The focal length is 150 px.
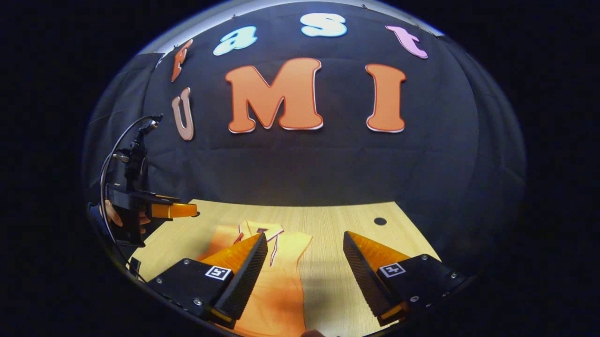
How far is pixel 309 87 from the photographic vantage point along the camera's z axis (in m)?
0.403

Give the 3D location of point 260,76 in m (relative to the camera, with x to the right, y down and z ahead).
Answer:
(-0.132, -0.361, 0.393)

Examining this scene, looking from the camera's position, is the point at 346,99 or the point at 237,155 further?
the point at 237,155

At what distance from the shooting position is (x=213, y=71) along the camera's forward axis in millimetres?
384

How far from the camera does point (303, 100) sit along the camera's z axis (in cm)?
42.7

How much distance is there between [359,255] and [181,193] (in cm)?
93.9

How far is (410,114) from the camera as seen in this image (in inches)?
15.76

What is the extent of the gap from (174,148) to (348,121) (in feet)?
2.665

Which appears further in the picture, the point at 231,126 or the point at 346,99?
the point at 231,126

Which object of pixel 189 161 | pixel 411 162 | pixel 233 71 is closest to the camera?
pixel 233 71

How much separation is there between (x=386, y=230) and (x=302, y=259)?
0.305 metres

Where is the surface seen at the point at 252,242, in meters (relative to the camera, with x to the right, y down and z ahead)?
(-0.046, 0.075, 0.124)

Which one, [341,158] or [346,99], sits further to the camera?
[341,158]

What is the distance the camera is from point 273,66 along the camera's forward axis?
14.78 inches

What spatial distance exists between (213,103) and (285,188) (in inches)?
19.09

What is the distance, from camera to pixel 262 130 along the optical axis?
0.487 metres

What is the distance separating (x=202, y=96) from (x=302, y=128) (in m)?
0.442

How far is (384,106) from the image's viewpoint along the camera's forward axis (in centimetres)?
40.4

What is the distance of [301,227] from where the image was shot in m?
0.501

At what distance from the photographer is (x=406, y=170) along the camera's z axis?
51.0cm

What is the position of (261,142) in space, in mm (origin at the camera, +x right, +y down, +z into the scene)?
(-139, -121, 510)

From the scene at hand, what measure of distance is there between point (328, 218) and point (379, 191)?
9.99 inches

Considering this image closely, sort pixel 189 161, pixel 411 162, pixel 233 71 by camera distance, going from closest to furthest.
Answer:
pixel 233 71 → pixel 411 162 → pixel 189 161
